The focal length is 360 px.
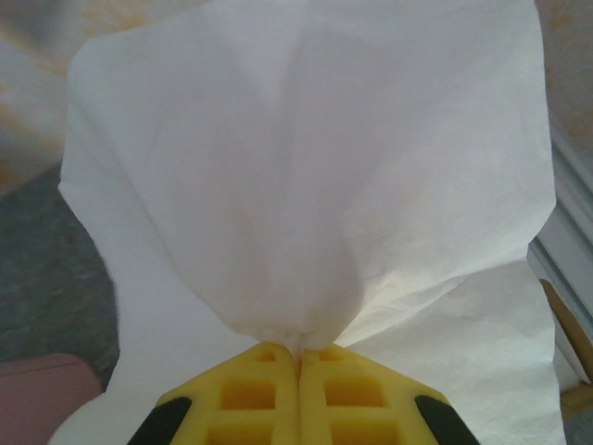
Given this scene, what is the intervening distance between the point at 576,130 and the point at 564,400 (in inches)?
8.79

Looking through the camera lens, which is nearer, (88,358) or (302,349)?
(302,349)

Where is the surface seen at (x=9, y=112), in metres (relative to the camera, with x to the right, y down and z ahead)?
(-0.254, -0.093, 0.314)

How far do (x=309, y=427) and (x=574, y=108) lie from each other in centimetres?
35.1

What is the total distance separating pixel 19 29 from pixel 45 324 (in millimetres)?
253

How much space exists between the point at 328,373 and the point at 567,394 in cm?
20.0

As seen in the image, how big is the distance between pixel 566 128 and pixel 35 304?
1.697ft

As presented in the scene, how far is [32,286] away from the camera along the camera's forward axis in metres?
0.35

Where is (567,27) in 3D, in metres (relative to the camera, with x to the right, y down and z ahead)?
(0.198, -0.142, 0.266)

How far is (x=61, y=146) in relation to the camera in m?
0.37

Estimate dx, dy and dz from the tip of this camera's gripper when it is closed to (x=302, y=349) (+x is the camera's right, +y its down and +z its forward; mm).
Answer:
(0, -6, -11)

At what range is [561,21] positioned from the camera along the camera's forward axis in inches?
10.57

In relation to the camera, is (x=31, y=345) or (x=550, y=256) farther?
(x=31, y=345)

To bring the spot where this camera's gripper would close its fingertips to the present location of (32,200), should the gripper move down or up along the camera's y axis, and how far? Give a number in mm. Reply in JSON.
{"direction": "up", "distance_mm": 55}

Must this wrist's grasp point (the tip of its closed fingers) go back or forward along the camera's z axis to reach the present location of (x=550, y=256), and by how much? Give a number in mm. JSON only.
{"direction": "forward", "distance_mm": 185}

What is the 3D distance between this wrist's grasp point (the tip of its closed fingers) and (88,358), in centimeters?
31.1

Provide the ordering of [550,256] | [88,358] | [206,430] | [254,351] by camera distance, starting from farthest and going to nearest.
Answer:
1. [88,358]
2. [550,256]
3. [254,351]
4. [206,430]

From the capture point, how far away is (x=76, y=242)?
1.162 ft

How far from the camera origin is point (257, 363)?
7.6cm

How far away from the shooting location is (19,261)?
36.5 centimetres

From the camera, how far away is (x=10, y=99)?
0.998ft

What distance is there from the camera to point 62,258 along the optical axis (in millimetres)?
354

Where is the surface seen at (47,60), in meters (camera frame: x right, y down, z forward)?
(-0.203, -0.127, 0.288)

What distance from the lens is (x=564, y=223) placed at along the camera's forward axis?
0.29 m

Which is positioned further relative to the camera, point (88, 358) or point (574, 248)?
point (88, 358)

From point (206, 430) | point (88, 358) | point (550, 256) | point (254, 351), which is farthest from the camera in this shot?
point (88, 358)

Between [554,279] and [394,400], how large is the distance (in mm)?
274
